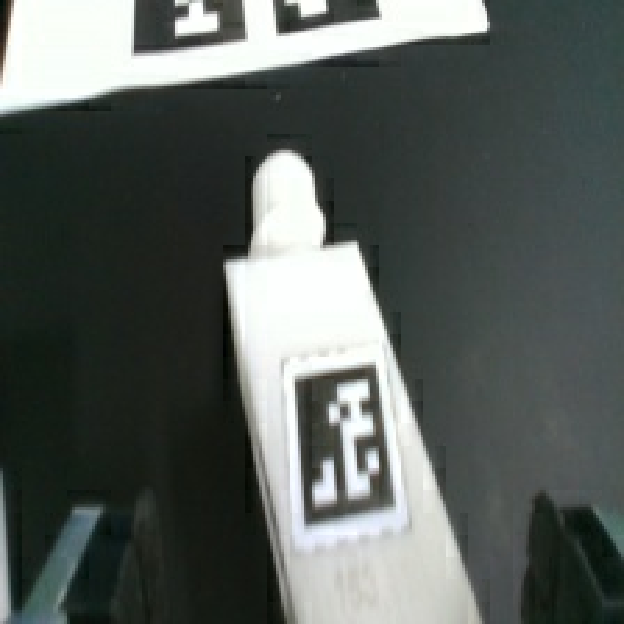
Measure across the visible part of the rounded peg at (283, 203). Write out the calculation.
Physical size ≈ 2.1 cm
Edges: (252, 203), (316, 203)
Size in the image = 316 - 252 = 64 px
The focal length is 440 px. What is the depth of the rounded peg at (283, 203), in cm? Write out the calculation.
Distance from the camera = focal length × physical size / size in the image = 440 × 2.1 / 64 = 14.4 cm
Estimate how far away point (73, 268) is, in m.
0.15
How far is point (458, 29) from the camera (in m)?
0.21
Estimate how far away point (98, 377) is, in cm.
14.2
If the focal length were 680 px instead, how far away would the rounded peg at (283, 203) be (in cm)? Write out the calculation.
Distance from the camera = focal length × physical size / size in the image = 680 × 2.1 / 64 = 22.3 cm
